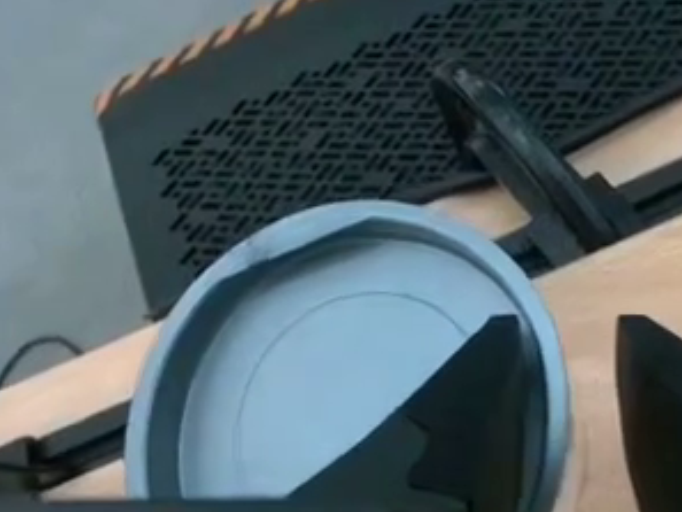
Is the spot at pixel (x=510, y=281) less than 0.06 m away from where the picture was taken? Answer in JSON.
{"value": false}
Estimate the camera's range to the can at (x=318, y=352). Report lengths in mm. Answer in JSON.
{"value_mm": 117}
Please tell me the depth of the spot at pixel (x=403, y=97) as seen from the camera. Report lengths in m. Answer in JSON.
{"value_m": 0.567}
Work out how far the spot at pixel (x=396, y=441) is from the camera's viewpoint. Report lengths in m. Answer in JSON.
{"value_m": 0.069}
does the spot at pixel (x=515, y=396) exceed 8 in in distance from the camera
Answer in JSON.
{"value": false}
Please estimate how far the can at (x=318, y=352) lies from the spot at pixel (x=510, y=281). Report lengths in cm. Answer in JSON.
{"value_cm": 3.2}
